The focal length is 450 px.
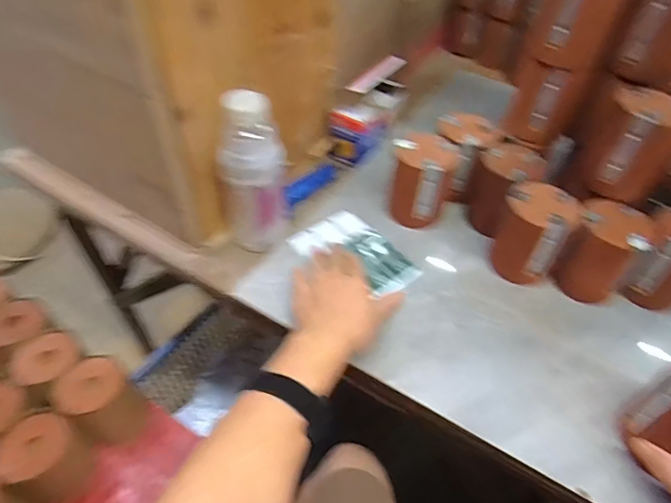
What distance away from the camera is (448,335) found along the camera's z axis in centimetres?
49.7

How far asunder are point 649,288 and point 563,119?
0.227m

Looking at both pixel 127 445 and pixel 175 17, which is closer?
pixel 175 17

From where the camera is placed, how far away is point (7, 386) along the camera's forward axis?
61.3 centimetres

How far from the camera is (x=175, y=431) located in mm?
678

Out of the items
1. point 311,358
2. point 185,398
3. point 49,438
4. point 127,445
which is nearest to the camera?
point 311,358

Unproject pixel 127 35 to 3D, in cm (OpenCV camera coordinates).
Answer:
(-17.4, -18.2, 39.0)

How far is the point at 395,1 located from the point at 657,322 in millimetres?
594

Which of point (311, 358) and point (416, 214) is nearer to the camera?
point (311, 358)

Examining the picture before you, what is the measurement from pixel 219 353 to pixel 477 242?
73.8 cm

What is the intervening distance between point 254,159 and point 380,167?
0.238m

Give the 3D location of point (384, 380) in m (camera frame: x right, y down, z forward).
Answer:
(0.051, 0.130, 0.457)

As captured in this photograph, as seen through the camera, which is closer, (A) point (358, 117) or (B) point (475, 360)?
(B) point (475, 360)

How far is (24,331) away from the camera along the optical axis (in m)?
0.689

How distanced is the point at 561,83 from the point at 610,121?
0.250ft

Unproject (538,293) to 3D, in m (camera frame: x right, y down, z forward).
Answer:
(0.245, 0.051, 0.535)

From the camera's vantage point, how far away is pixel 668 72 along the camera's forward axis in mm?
485

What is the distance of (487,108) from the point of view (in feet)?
2.659

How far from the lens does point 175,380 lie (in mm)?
1044

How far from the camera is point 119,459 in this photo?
658 mm

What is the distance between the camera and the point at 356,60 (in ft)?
2.282

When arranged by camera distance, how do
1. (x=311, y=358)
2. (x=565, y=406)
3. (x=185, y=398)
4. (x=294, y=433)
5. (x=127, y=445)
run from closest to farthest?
(x=294, y=433)
(x=311, y=358)
(x=565, y=406)
(x=127, y=445)
(x=185, y=398)

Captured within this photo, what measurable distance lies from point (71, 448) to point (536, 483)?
0.538m
